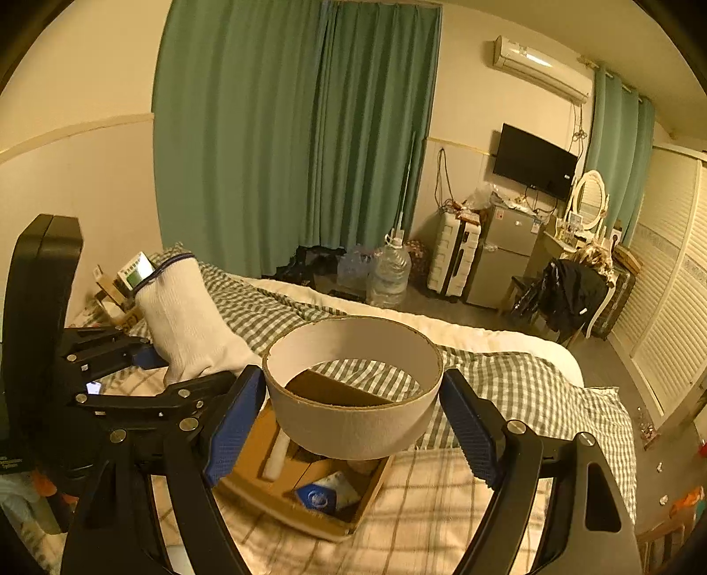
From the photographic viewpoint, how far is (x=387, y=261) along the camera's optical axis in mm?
1723

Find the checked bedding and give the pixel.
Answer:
(508, 380)

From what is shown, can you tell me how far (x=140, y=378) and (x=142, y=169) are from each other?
2.271 feet

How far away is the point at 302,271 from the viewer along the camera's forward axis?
2098mm

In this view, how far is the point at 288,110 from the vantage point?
1.481 metres

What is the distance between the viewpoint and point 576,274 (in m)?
1.004

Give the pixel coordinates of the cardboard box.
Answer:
(283,495)

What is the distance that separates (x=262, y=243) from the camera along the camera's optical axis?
5.804 feet

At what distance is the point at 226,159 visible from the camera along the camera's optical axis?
1.091 meters

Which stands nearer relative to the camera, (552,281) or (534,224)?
(552,281)

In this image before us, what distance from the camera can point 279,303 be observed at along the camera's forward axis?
0.639 metres

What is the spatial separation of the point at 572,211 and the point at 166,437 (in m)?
2.552

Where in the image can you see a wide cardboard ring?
(353, 420)

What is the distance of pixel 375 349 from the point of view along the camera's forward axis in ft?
0.518

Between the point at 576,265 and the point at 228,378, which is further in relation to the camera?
the point at 576,265

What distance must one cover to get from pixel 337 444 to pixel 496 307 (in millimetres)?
2149

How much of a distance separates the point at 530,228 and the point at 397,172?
113.9cm

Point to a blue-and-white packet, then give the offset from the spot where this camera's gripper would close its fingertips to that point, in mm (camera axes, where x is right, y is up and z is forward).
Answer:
(327,493), offset (-33, -216, 153)

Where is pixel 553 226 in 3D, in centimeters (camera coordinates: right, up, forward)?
(161.3, 56.2, 169.8)

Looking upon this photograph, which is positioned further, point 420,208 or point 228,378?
point 420,208

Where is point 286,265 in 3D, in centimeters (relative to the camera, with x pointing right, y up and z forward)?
(-53.1, 25.0, 213.6)
